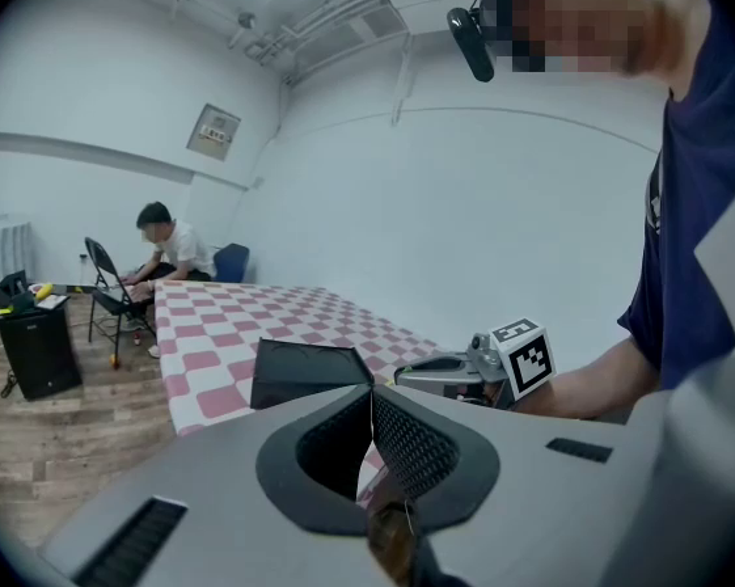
[request] depth from camera for the point at (269, 127)
Use cm. Reply in plain English.
[reply] From the viewpoint of this photo, the point at (269, 127) is 189 centimetres away.
[request] From where this photo was taken, how far away is the box located at (307, 375) (cm)? Reply in plain English.
[reply] The box located at (307, 375) has a depth from the camera of 37 centimetres.
[request] Checking: how far is the point at (359, 134) from the box located at (307, 375) (cm)? Reply in plain English.
[reply] The real-world distance between the point at (359, 134) and the box located at (307, 375) is approximately 162 centimetres.
